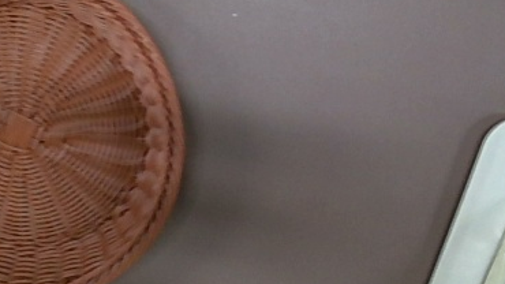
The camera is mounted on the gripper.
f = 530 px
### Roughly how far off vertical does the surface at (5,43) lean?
88°

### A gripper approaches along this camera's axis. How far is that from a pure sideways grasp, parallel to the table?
78°

